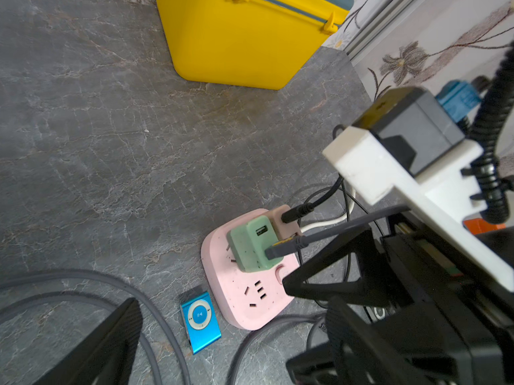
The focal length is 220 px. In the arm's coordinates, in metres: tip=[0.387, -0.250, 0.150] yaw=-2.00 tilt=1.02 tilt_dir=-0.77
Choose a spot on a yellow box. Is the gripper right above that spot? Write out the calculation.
Yellow box: at (244, 35)
Going straight down, the gripper lands at: (160, 306)
Error right in the picture ≈ 0.042 m
Error up in the picture ≈ 0.269 m
Picture right, in the arm's axes = (cos(yaw), sin(yaw)) = (cos(-2.00), sin(-2.00)) = (-0.416, -0.909)
Picture up, in the arm's axes = (-sin(yaw), cos(yaw)) = (0.909, -0.416)
Move = error right × picture right + error up × picture up = 0.042 × (-0.416, -0.909) + 0.269 × (0.909, -0.416) = (0.227, -0.150) m
Goal = tip + move = (0.387, -0.250) + (0.227, -0.150) = (0.614, -0.400) m
Length of the move = √(0.227² + (-0.150)²) = 0.272 m
Lined up (within 0.02 m)? 0.272 ≥ 0.02, so no
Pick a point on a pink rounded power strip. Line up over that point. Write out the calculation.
Pink rounded power strip: at (251, 297)
Going straight down, the gripper lands at: (160, 306)
Error right in the picture ≈ 0.078 m
Error up in the picture ≈ 0.007 m
Picture right, in the arm's axes = (cos(yaw), sin(yaw)) = (cos(-2.00), sin(-2.00)) = (-0.416, -0.909)
Picture up, in the arm's axes = (-sin(yaw), cos(yaw)) = (0.909, -0.416)
Move = error right × picture right + error up × picture up = 0.078 × (-0.416, -0.909) + 0.007 × (0.909, -0.416) = (-0.026, -0.074) m
Goal = tip + move = (0.387, -0.250) + (-0.026, -0.074) = (0.361, -0.324) m
Length of the move = √((-0.026)² + (-0.074)²) = 0.078 m
Lined up before moving (within 0.02 m)? 0.078 ≥ 0.02, so no
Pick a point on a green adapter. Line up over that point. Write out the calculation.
Green adapter: at (251, 237)
Going straight down, the gripper lands at: (160, 306)
Error right in the picture ≈ 0.053 m
Error up in the picture ≈ 0.048 m
Picture right, in the arm's axes = (cos(yaw), sin(yaw)) = (cos(-2.00), sin(-2.00)) = (-0.416, -0.909)
Picture up, in the arm's axes = (-sin(yaw), cos(yaw)) = (0.909, -0.416)
Move = error right × picture right + error up × picture up = 0.053 × (-0.416, -0.909) + 0.048 × (0.909, -0.416) = (0.022, -0.068) m
Goal = tip + move = (0.387, -0.250) + (0.022, -0.068) = (0.409, -0.318) m
Length of the move = √(0.022² + (-0.068)²) = 0.071 m
Lined up before moving (within 0.02 m)? 0.071 ≥ 0.02, so no
